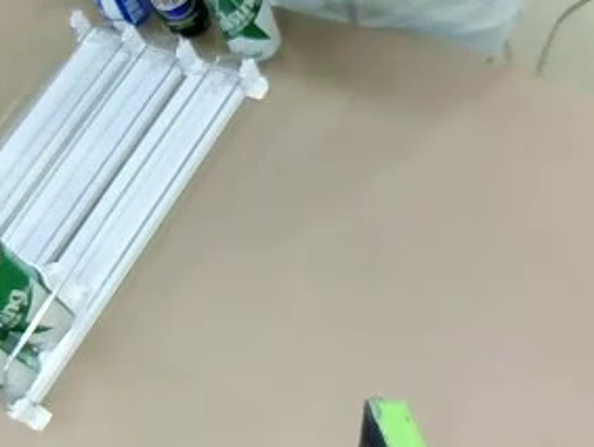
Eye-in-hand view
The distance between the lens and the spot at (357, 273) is 612 millimetres.
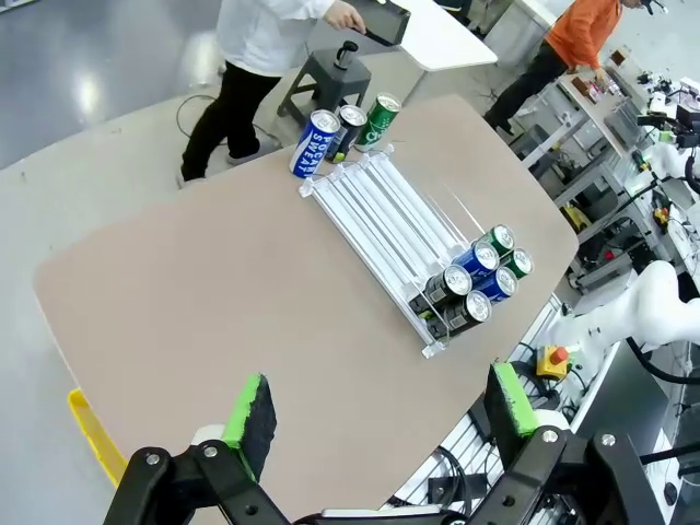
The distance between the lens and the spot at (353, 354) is 615 millimetres.
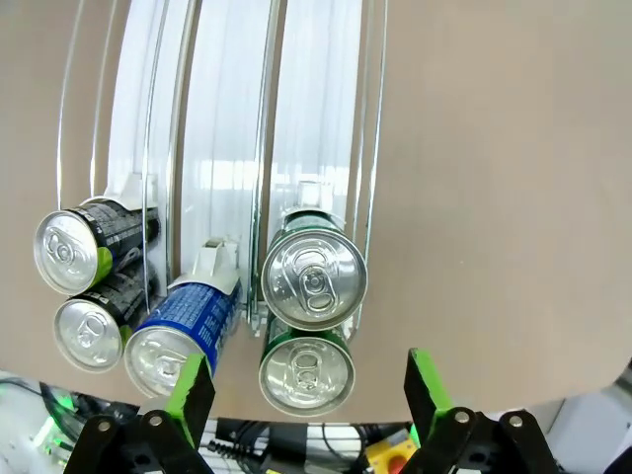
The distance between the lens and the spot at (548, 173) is 313 millimetres.
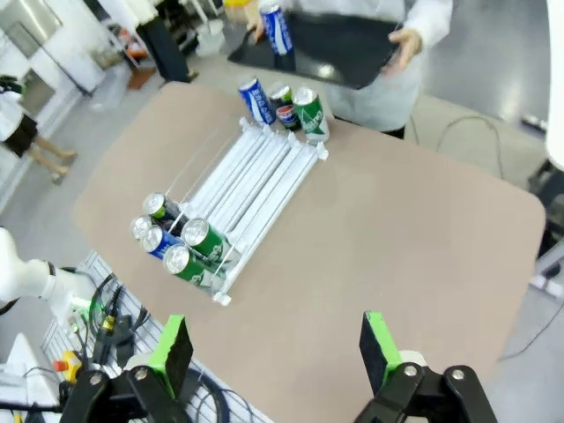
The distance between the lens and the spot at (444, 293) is 478 millimetres.
